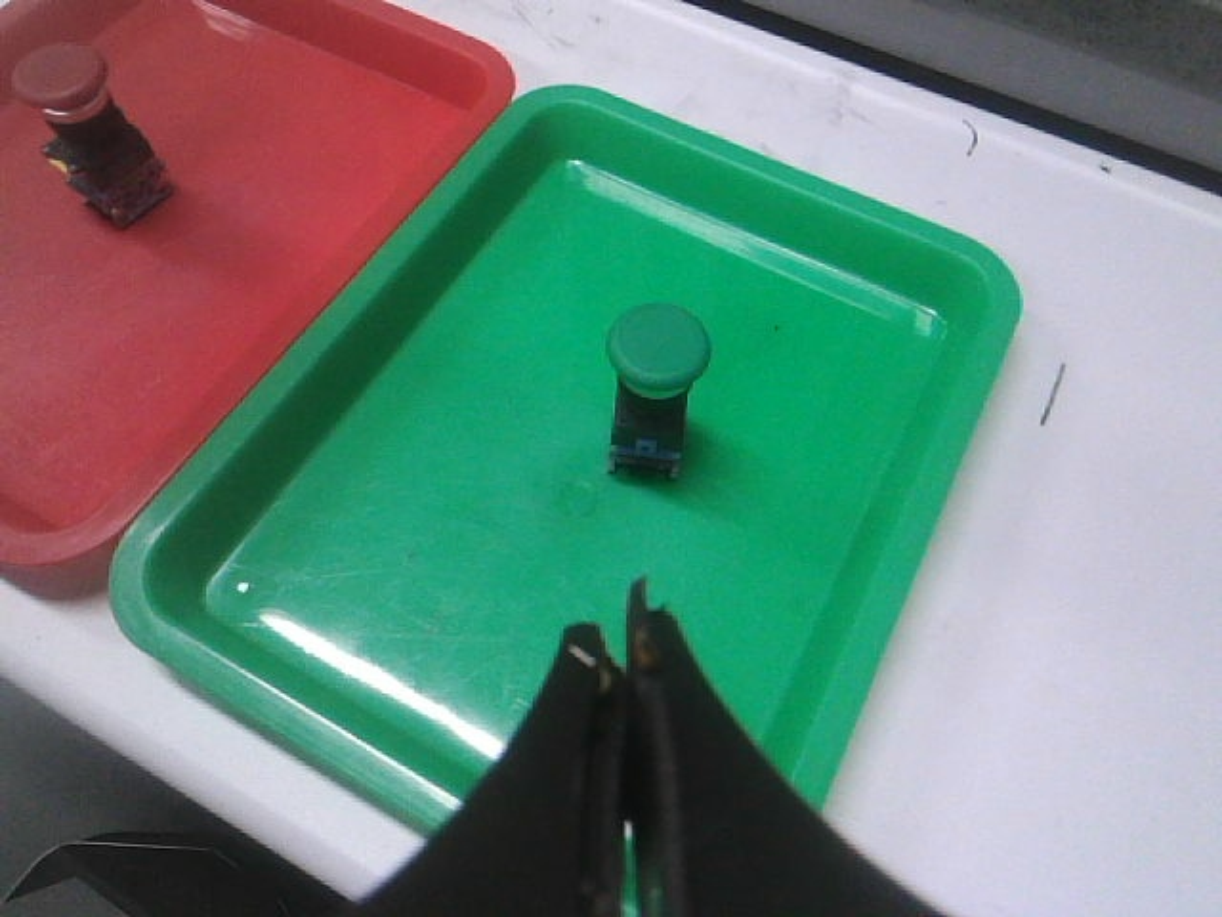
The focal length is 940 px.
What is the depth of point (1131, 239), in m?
0.479
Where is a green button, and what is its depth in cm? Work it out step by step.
Position in the image: (659, 348)
Opposite edges: (623, 314), (692, 383)
Size in pixels = √((692 - 623)² + (383 - 314)²) = 98 px
Physical size ≈ 3.7 cm
Distance from the camera = focal length × physical size / size in pixels = 940 × 3.7 / 98 = 35.5 cm
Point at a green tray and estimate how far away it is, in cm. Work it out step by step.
Position in the image: (367, 564)
Opposite edges: (276, 365), (896, 614)
Size in pixels = √((896 - 276)² + (614 - 365)²) = 668 px
Physical size ≈ 26.0 cm
Distance from the camera = focal length × physical size / size in pixels = 940 × 26.0 / 668 = 36.6 cm
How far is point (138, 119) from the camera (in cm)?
48.6
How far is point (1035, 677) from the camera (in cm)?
36.1
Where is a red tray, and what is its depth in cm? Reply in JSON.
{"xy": [302, 123], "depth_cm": 49.1}
